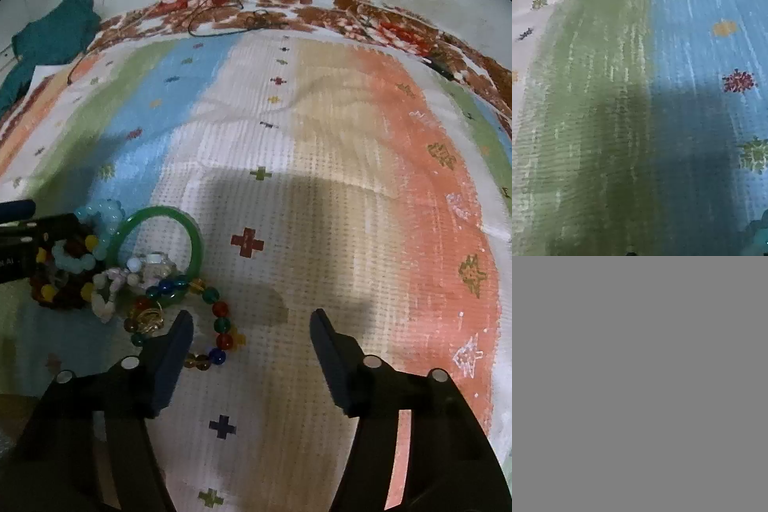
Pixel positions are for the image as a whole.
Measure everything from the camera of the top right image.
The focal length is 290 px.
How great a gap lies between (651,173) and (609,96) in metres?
0.068

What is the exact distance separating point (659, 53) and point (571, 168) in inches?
3.97

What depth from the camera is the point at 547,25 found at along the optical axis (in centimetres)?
27.5

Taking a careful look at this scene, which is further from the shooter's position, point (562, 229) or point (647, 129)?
point (647, 129)

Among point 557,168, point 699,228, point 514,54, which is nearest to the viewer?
point 699,228

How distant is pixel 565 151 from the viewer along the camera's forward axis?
183mm

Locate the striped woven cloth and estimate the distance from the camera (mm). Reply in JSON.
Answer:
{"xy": [675, 64], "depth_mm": 198}

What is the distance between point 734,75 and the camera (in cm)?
18.0

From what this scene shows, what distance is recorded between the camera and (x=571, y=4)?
0.933 feet

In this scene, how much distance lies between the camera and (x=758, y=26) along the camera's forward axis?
201 millimetres

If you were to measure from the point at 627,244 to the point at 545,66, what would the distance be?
168 millimetres

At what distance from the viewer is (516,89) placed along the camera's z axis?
23.5 centimetres

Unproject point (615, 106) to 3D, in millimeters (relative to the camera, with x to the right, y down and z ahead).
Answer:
(-16, -14, 192)

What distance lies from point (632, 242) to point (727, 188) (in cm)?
5.8

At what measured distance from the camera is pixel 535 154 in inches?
7.48

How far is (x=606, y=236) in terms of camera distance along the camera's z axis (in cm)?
14.6

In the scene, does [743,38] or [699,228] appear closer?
[699,228]

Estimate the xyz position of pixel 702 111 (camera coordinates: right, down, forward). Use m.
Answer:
(0.037, -0.010, 0.171)
